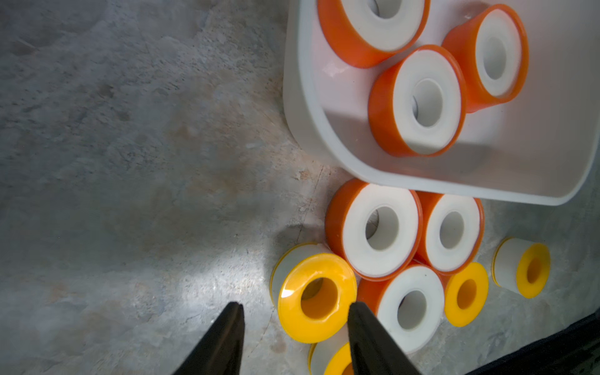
Could you estimate how far the surface at (170, 324) is from the camera?
A: 40.6 cm B: 8.0 cm C: 23.7 cm D: 13.8 cm
D
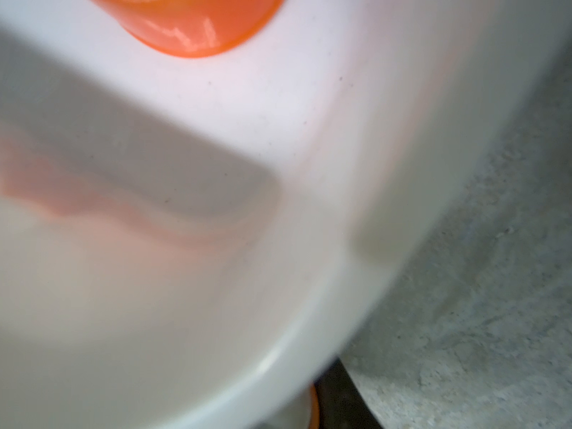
Could you estimate how far the surface at (169, 149) is from the camera?
A: 12.8 cm B: 4.6 cm C: 7.7 cm D: 2.8 cm
C
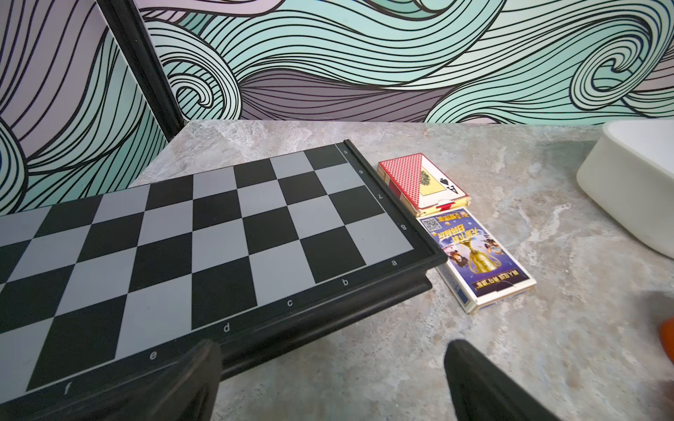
Could you estimate how far the surface at (80, 33) is from the camera?
A: 58.1 cm B: 15.0 cm C: 29.5 cm D: 7.6 cm
C
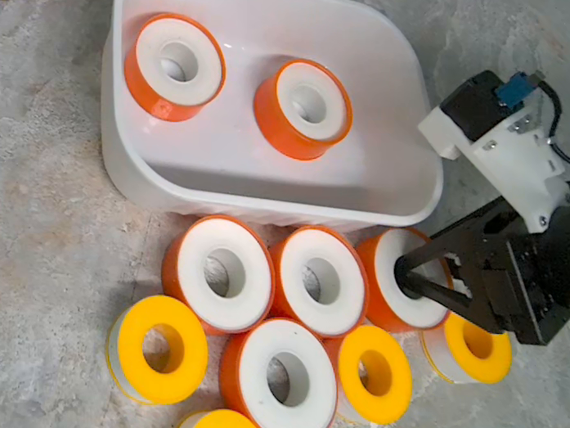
Could you estimate how far the surface at (346, 47) is from the camera?
A: 22.0 cm B: 32.6 cm C: 71.8 cm D: 48.4 cm
D
